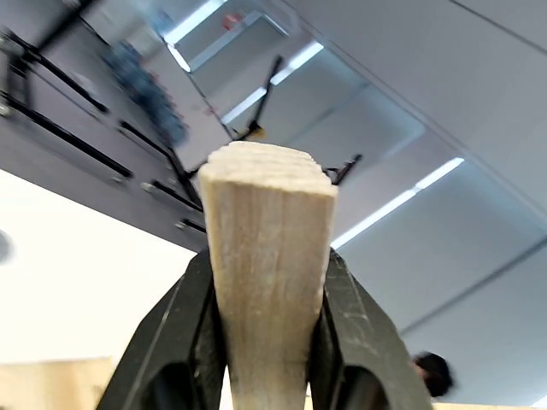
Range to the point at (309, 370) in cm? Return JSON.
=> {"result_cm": 7.0}
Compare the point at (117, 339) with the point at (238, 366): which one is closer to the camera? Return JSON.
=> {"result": "point at (238, 366)"}
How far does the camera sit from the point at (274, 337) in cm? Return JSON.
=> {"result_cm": 6.5}
